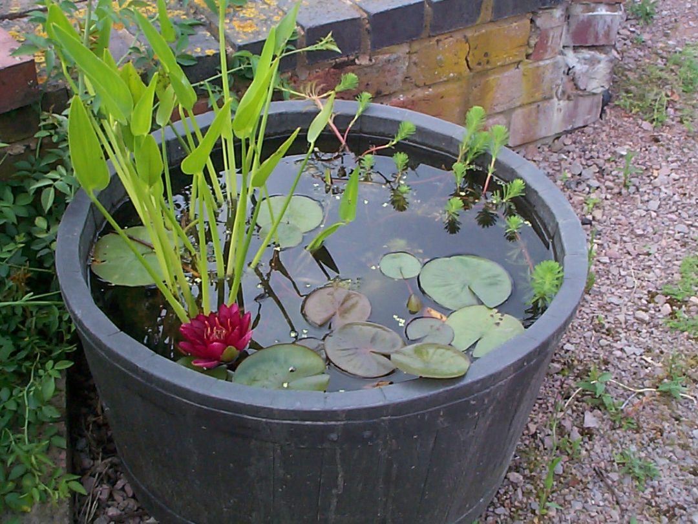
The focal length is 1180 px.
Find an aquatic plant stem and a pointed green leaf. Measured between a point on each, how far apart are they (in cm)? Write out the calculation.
Aquatic plant stem: at (143, 262), depth ≈ 164.0 cm
Pointed green leaf: at (254, 92), depth ≈ 155.1 cm
Offset across the image ≈ 27.7 cm
Depth offset = 164.0 - 155.1 = 8.9 cm
Total distance = √(offset across the image² + depth offset²) = √(27.7² + 8.9²) = 29.1 cm
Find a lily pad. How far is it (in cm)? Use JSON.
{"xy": [284, 369], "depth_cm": 167.0}
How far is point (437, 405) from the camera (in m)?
1.567
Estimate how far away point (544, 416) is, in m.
2.101
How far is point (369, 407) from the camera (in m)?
1.537
